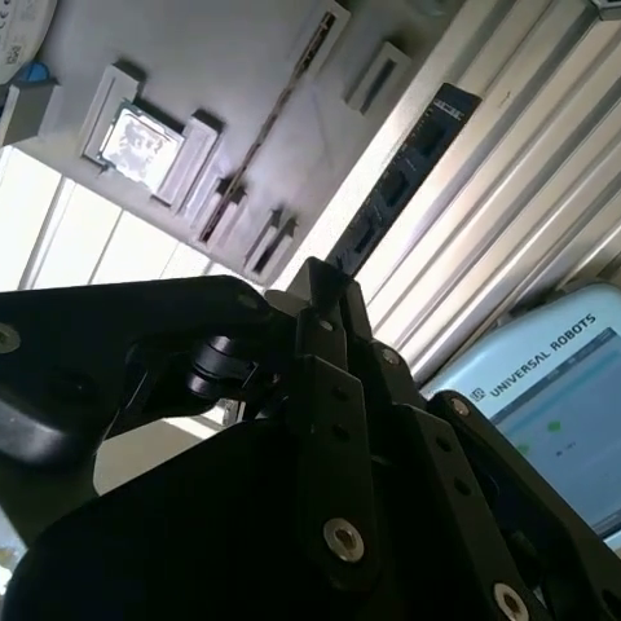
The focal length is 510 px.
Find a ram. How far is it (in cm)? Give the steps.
Pixel: (406, 175)
Opposite edges: (341, 266), (463, 91)
Span in the image = sqrt((463 - 341)**2 + (266 - 91)**2) = 213 px
Physical span ~ 6.0 cm
Distance = focal length * physical span / span in the image = 510 * 6.0 / 213 = 14.4 cm
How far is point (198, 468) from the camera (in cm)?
7.4
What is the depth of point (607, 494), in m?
0.382
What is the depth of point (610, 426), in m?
0.351
